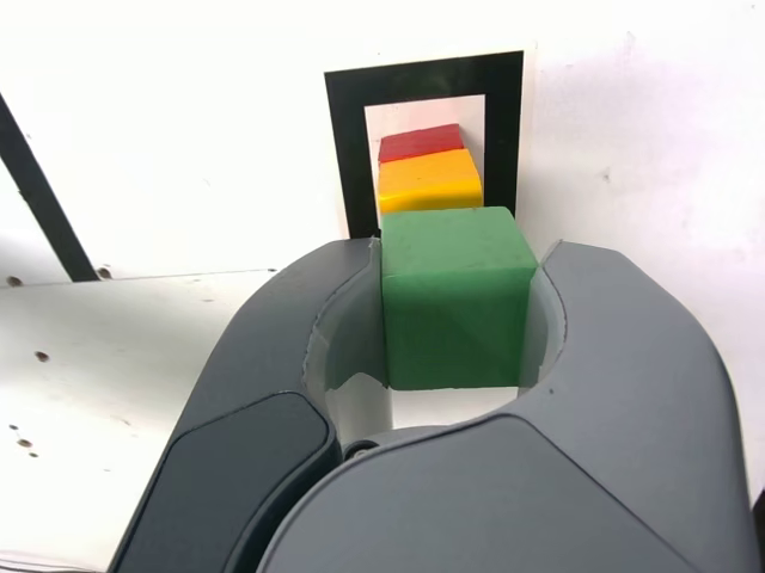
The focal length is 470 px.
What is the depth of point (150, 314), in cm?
31.9
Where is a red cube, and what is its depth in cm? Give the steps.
Pixel: (418, 143)
Endpoints: (381, 150), (461, 135)
Size in the image = √((461 - 381)² + (150 - 135)²) = 81 px
Physical size ≈ 4.0 cm
Distance = focal length × physical size / size in the image = 470 × 4.0 / 81 = 23.2 cm
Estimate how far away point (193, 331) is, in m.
0.33
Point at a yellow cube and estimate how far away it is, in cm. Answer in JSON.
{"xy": [430, 186], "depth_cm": 18.1}
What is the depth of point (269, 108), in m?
0.24
